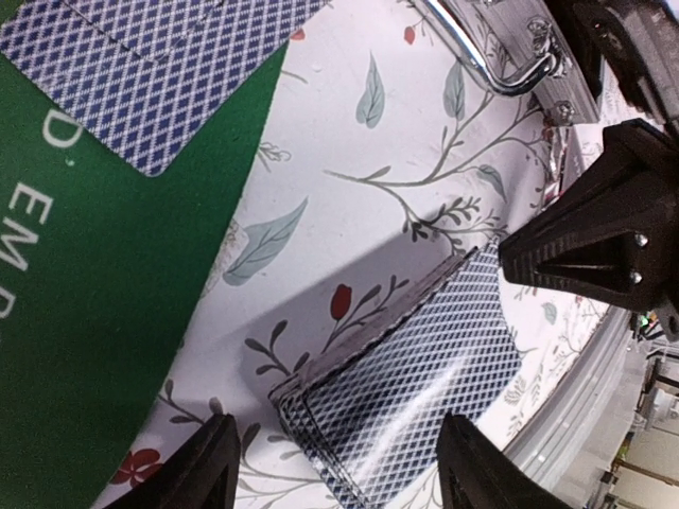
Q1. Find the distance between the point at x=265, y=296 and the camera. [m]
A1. 0.10m

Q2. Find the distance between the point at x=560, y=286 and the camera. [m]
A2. 0.14m

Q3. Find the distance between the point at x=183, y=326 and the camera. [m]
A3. 0.08m

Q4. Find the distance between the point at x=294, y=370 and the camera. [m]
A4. 0.11m

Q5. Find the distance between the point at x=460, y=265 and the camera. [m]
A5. 0.12m

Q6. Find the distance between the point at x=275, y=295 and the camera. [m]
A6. 0.10m

